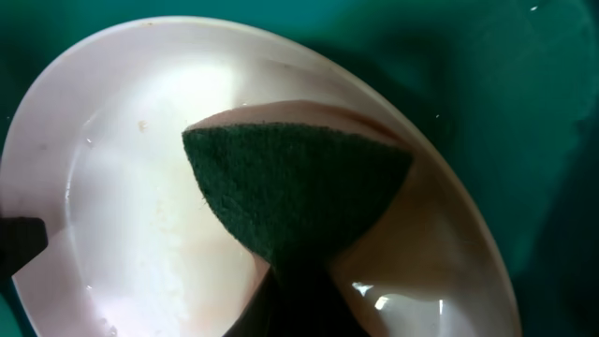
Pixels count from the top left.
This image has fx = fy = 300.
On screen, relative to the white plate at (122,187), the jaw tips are lower.
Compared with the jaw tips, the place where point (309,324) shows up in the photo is lower.
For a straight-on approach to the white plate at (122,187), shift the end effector 0.07 m left and 0.01 m up.
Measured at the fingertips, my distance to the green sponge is 0.04 m.
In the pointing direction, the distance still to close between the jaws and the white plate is 0.04 m.
